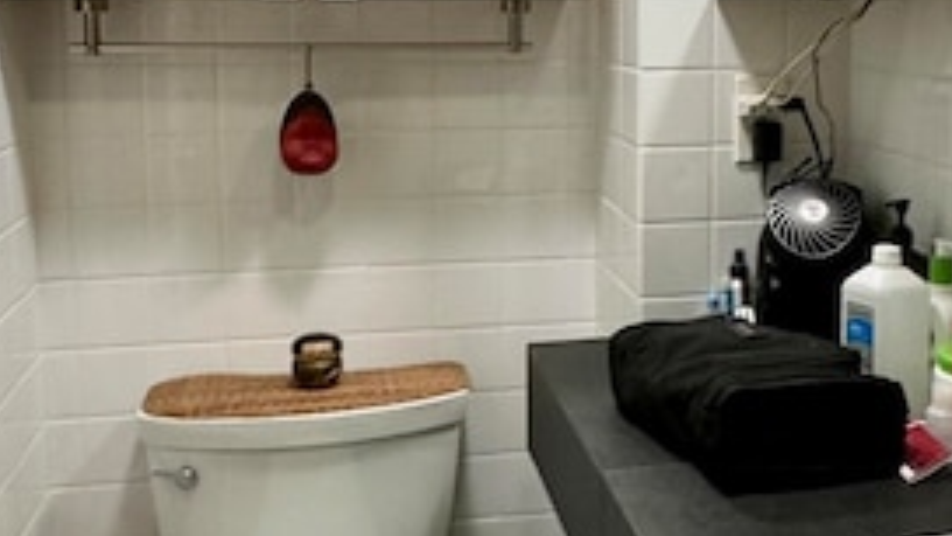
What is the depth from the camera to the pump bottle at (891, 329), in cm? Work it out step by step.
Edge pixels: (883, 241), (917, 416)
Physical size across the line of sight ~ 21.0 cm
Size in the image = sqrt((917 - 883)**2 + (416 - 241)**2) = 178 px
Focal length ~ 1160 px
Depth = focal length * physical size / size in the image = 1160 * 21.0 / 178 = 136.9 cm
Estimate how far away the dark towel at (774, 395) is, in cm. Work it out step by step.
Edge pixels: (616, 405), (907, 407)
Physical size across the line of sight ~ 29.5 cm
Size in the image = sqrt((907 - 616)**2 + (407 - 405)**2) = 291 px
Depth = focal length * physical size / size in the image = 1160 * 29.5 / 291 = 117.6 cm
